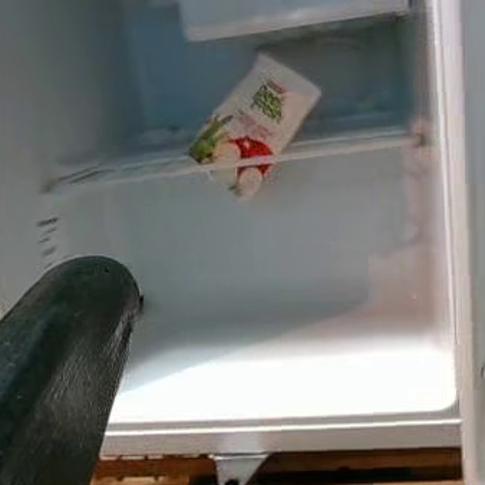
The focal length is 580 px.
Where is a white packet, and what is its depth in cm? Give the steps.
Position in the image: (251, 124)
Endpoints: (225, 165), (291, 68)
Span in the image = √((291 - 225)² + (165 - 68)²) = 117 px
Physical span ≈ 11.2 cm
Depth = focal length · physical span / span in the image = 580 · 11.2 / 117 = 55.5 cm
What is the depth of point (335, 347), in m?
0.541
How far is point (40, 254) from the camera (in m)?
0.526
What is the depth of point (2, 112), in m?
0.497
